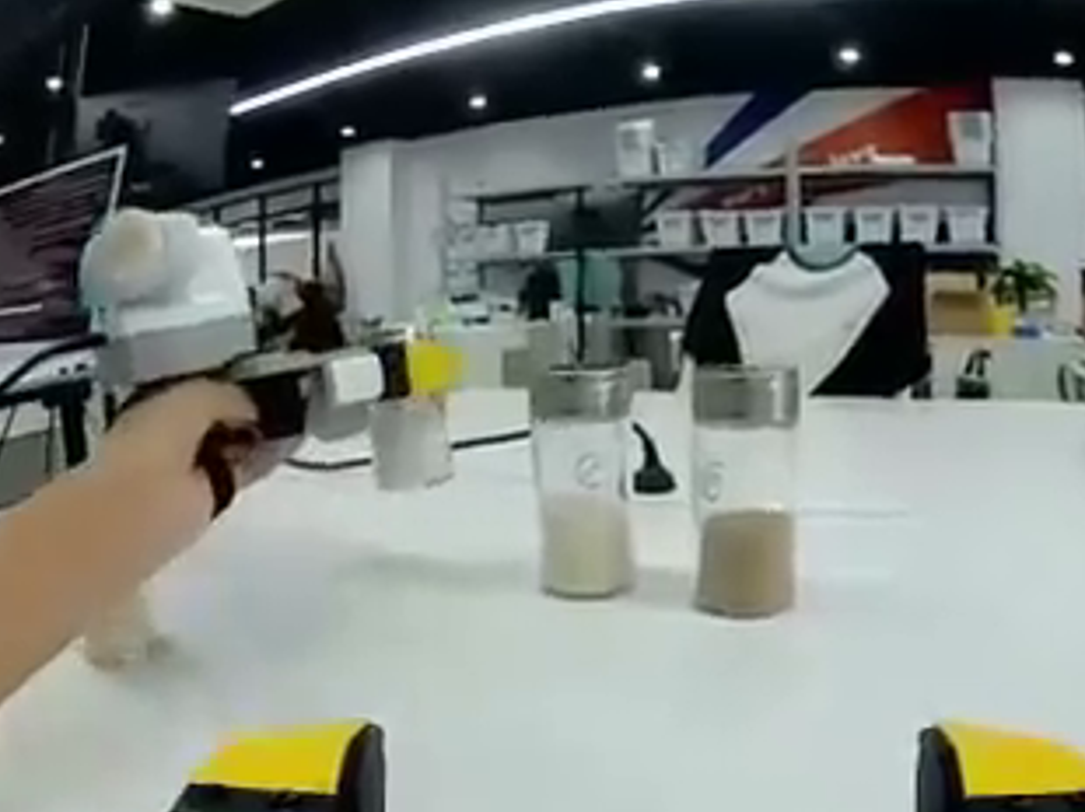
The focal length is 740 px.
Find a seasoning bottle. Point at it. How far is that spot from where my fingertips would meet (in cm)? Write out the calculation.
Where the fingertips would meet: pixel (713, 703), depth ≈ 12.8 cm
Seasoning bottle: pixel (740, 404), depth ≈ 34.5 cm
Forward = object depth - fingertip depth = 34.5 - 12.8 = 21.7 cm
Right of the fingertips ≈ 3.0 cm
Down from the fingertips ≈ -5.4 cm
Total distance = √(forward² + right² + down²) = √(21.7² + 3.0² + (-5.4)²) = 22.6 cm
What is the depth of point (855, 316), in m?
1.189
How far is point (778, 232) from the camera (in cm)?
506.5
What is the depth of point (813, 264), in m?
1.280
